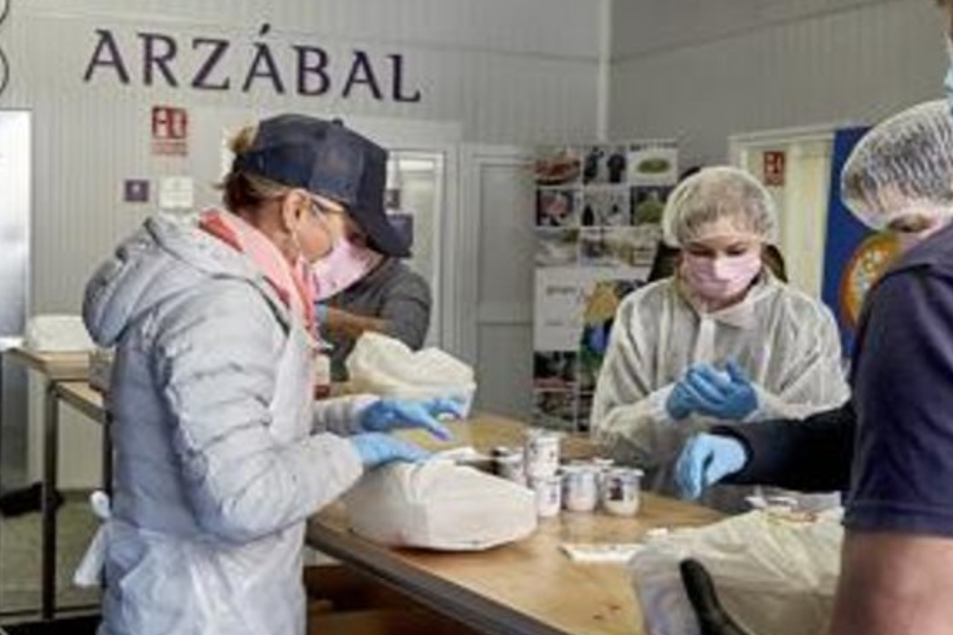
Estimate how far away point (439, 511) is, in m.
2.09
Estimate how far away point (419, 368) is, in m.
3.04
